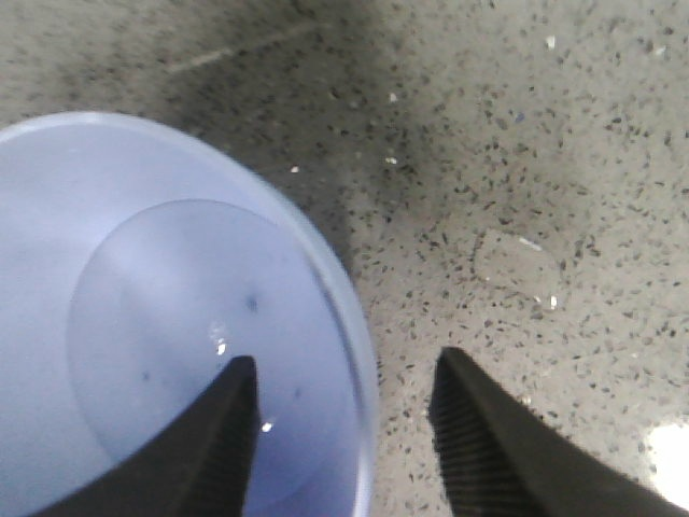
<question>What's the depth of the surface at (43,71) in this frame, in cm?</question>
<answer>21.5 centimeters from the camera.</answer>
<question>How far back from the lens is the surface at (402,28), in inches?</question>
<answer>Roughly 7.0 inches from the viewpoint.</answer>
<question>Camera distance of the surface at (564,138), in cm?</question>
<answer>Around 16.6 centimeters.</answer>
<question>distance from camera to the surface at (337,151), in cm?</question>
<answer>18.4 centimeters, roughly.</answer>
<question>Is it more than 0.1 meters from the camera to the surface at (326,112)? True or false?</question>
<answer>True.</answer>
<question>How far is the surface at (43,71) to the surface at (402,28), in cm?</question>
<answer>My estimate is 14.6 centimeters.</answer>
